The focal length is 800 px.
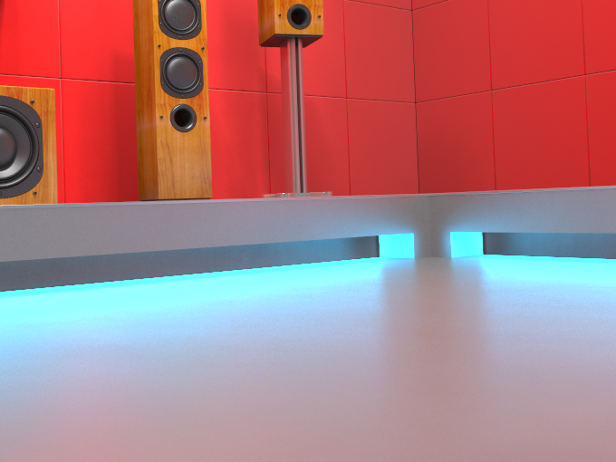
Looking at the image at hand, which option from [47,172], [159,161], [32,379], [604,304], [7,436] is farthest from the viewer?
[159,161]

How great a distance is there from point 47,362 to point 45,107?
1.38 metres

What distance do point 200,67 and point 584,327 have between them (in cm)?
182

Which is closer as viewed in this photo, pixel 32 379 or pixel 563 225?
pixel 32 379

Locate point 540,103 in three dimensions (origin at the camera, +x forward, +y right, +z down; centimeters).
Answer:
(374, 107, -59)

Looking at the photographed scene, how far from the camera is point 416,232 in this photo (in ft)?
10.4

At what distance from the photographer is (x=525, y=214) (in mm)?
2889

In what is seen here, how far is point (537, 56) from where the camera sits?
3.74m

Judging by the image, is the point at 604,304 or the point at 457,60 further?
the point at 457,60

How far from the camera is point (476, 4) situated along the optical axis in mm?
3983

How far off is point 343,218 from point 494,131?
1.35 meters

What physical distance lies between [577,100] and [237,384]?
296 cm

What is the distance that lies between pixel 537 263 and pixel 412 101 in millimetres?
1739

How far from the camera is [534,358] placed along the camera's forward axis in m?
1.16

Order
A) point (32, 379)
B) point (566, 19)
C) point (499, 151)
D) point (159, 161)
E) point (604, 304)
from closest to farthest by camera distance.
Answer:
point (32, 379), point (604, 304), point (159, 161), point (566, 19), point (499, 151)

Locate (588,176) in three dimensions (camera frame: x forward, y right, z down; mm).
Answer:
(3580, 1224, -242)

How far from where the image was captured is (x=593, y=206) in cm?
269

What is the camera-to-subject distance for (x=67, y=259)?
8.12 ft

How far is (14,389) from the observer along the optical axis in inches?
40.7

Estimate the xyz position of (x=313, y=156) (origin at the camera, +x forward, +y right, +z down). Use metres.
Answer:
(3.88, 0.03, -0.36)

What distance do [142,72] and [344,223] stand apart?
0.92 metres

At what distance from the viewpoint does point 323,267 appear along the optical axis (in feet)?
9.41

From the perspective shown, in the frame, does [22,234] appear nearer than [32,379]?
No
